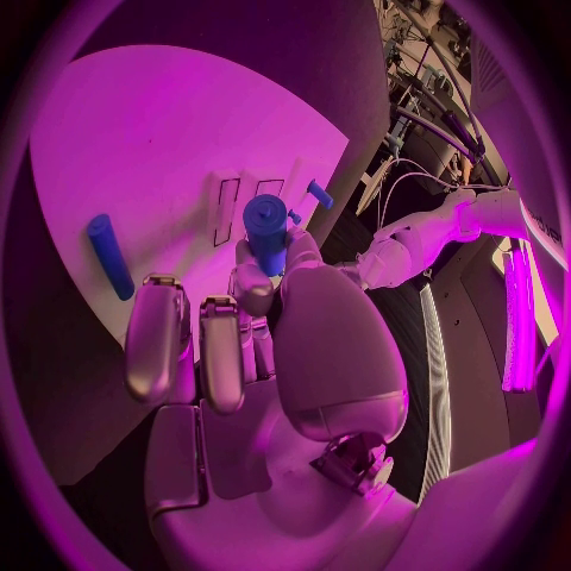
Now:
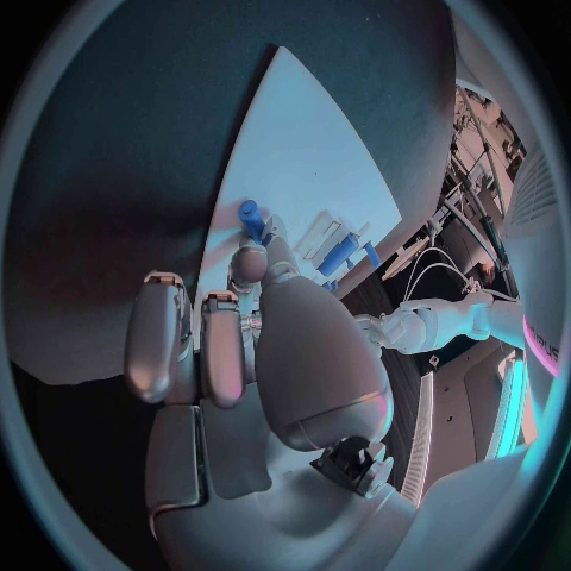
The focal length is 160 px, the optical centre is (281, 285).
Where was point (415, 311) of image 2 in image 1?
[393, 236]
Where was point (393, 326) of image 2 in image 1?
[370, 264]
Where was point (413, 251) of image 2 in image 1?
[380, 175]
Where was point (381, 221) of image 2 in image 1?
[319, 151]
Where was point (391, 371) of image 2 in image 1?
[388, 298]
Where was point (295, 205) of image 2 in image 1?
[156, 196]
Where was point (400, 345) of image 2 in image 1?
[384, 282]
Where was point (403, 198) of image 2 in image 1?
[340, 112]
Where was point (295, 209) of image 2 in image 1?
[161, 201]
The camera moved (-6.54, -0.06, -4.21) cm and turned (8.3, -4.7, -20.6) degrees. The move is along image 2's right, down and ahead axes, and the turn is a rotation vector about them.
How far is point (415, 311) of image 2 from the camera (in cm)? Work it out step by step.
Match in image 1: (393, 236)
Lens distortion: too large to triangulate
Depth ≈ 33.0 cm
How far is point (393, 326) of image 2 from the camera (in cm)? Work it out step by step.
Match in image 1: (370, 264)
Lens distortion: too large to triangulate
Depth ≈ 32.6 cm
